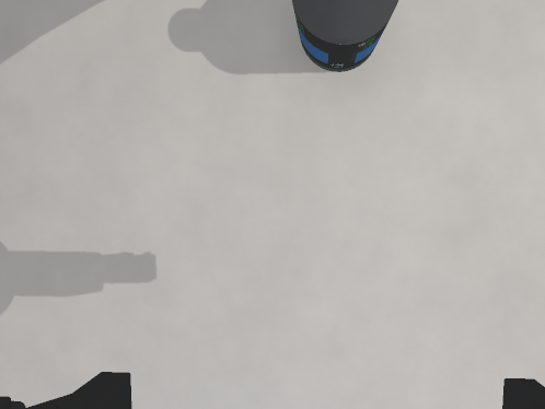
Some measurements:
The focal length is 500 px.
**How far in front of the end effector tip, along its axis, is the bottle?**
13.8 centimeters or so.

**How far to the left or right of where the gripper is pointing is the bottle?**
Best guess: 1.3 centimeters right.

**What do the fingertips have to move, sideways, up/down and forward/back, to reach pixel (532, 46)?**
16.9 centimeters right, 14.8 centimeters up and 28.5 centimeters forward in the gripper frame.

